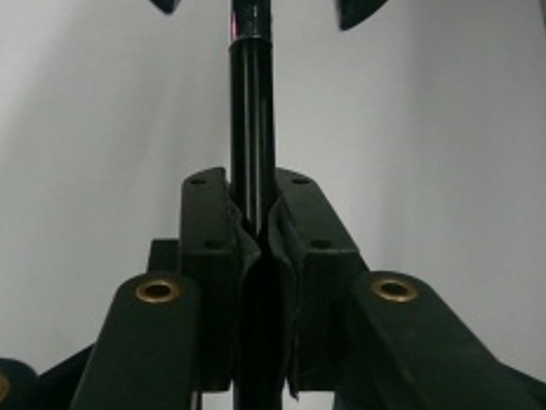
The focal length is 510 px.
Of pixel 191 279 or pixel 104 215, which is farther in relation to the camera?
pixel 104 215

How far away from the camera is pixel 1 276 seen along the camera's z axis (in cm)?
16.5

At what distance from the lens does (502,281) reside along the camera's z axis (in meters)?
0.18

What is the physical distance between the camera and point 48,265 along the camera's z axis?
169 mm

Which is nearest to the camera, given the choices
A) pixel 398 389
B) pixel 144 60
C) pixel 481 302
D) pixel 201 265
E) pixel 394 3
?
pixel 398 389

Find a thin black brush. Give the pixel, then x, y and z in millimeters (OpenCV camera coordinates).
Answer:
[252,102], at (-5, -22, 113)

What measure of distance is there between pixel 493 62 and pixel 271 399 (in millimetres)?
204

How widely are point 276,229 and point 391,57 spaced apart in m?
0.17

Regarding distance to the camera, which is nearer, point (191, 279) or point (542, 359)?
point (191, 279)

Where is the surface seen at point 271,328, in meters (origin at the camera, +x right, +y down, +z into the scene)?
(0.000, 0.023, 0.095)

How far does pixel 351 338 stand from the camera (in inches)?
3.01

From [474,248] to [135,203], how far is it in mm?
121

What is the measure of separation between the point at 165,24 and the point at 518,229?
178mm

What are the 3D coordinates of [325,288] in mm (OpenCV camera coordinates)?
(8, 13, 82)

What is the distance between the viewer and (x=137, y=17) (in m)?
0.25

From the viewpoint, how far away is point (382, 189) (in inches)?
7.75

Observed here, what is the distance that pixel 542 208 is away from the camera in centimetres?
19.6

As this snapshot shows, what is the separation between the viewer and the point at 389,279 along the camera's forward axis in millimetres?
80
